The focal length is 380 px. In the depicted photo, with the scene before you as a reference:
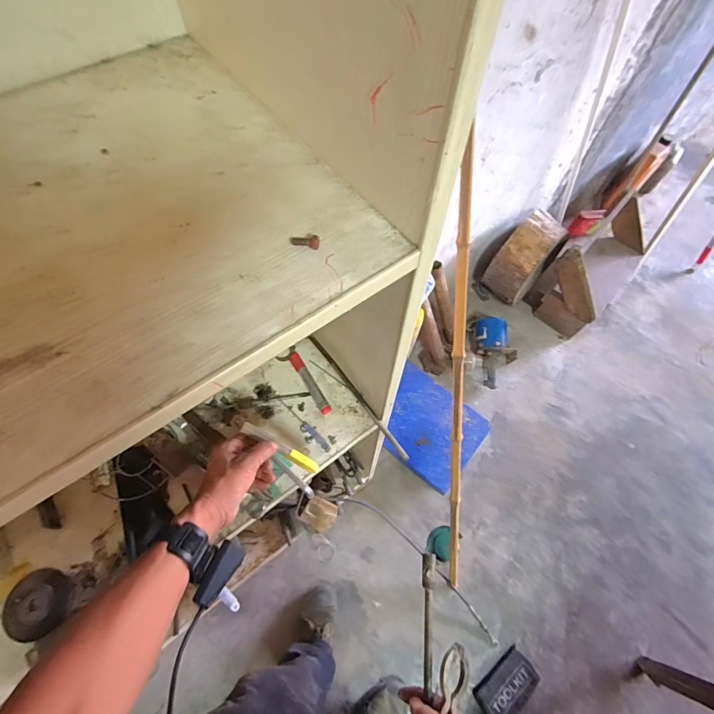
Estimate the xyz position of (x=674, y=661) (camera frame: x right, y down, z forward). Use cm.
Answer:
(106.2, 101.8, 128.1)

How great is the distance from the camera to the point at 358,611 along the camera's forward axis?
1.236 metres

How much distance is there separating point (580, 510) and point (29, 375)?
1699mm

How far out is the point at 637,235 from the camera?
1.748 metres

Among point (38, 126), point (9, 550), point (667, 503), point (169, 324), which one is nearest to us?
point (169, 324)

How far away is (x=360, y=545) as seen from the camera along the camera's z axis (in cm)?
130.1

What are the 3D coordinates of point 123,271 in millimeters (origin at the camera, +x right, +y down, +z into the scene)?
(-172, -63, 282)

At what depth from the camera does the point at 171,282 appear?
278mm

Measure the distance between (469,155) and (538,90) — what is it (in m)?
0.786

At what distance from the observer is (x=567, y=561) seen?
4.500 feet

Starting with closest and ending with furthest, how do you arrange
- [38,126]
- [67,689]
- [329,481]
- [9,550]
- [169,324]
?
[169,324]
[67,689]
[38,126]
[9,550]
[329,481]

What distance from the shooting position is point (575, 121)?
133.0 centimetres

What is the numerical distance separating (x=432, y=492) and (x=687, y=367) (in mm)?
1364

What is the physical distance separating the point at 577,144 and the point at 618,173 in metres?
1.024

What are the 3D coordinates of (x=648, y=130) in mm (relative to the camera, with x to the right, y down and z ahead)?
(1497, -1161, 1964)

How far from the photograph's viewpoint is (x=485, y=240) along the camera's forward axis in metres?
1.595

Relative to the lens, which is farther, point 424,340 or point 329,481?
point 424,340

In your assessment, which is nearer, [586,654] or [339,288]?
[339,288]

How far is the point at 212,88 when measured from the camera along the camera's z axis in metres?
0.387

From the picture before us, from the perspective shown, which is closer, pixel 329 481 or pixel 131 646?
pixel 131 646

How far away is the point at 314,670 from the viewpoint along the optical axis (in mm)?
746

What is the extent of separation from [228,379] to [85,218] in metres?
0.188

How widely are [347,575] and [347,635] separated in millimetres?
164
